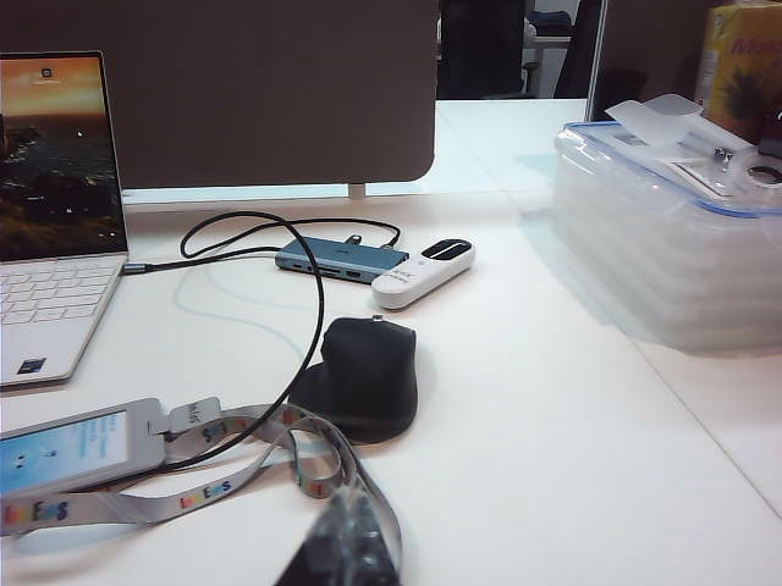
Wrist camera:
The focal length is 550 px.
fingertip distance (the hub at 340,258) = 44.5 centimetres
left or right the lanyard card at 73,446 = left
tool tip to the black mouse at 363,374 = 24.3 centimetres
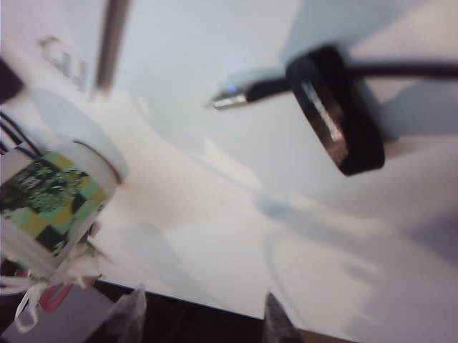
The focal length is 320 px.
fingertip distance (the plug at 247,93) = 7.4 centimetres
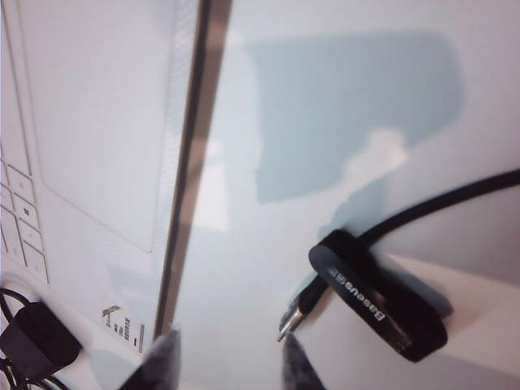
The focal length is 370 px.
fingertip distance (the short black housing at 293,315) = 4.7 centimetres
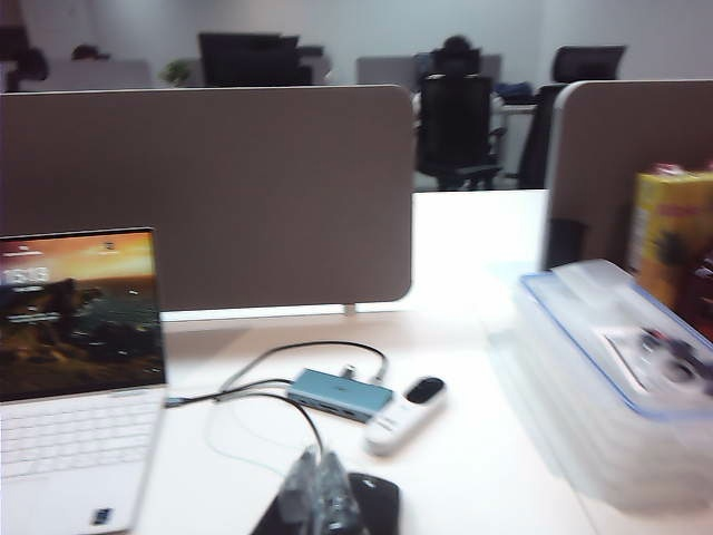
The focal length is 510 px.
fingertip distance (the dark mouse at 373,503) = 36.8 centimetres
